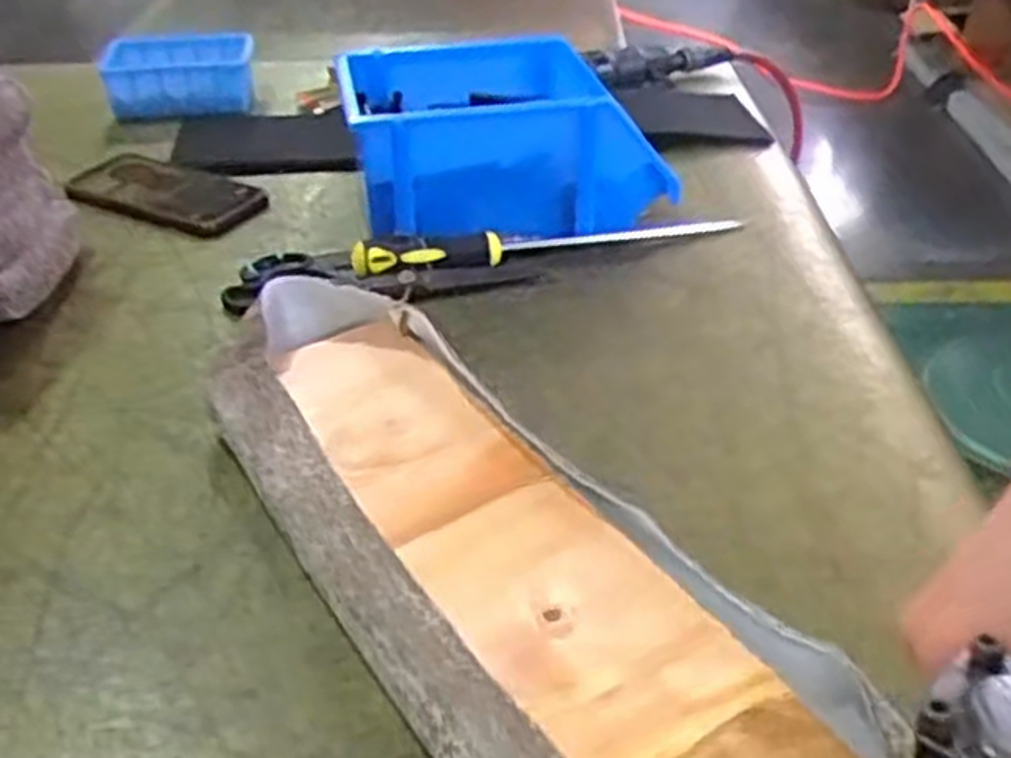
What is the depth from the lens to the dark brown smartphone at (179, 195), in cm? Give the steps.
Edges: (79, 172), (252, 217)
Real size parallel to the image plane ~ 14.5 cm
Size in pixels = sqrt((252 - 79)**2 + (217 - 172)**2) = 179 px
Focal length ~ 1060 px
Distance = focal length * real size / size in pixels = 1060 * 14.5 / 179 = 85.9 cm
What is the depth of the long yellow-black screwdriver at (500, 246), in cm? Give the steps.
Edges: (348, 259), (744, 224)
Real size parallel to the image plane ~ 29.3 cm
Size in pixels = sqrt((744 - 348)**2 + (259 - 224)**2) = 398 px
Distance = focal length * real size / size in pixels = 1060 * 29.3 / 398 = 78.0 cm
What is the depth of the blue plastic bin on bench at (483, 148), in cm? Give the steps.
Edges: (365, 203), (678, 176)
Real size parallel to the image plane ~ 24.2 cm
Size in pixels = sqrt((678 - 365)**2 + (203 - 176)**2) = 314 px
Distance = focal length * real size / size in pixels = 1060 * 24.2 / 314 = 81.7 cm
